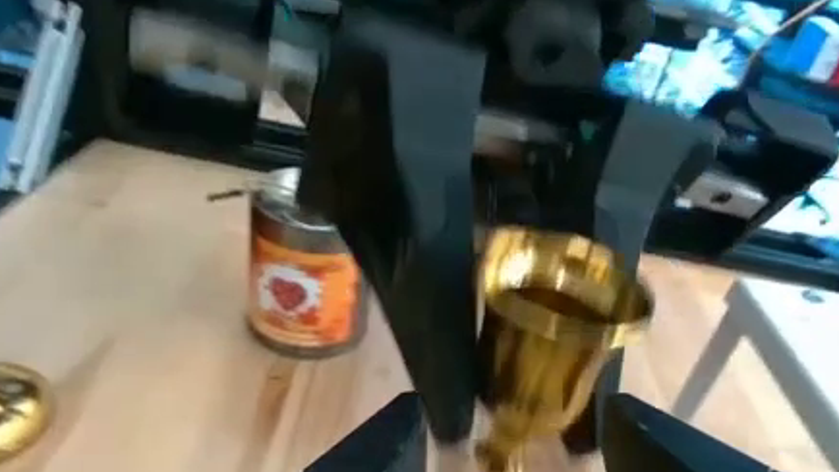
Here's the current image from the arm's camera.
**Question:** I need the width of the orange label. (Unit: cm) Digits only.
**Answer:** 6.1

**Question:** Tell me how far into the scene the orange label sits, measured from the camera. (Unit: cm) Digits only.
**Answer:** 34.8

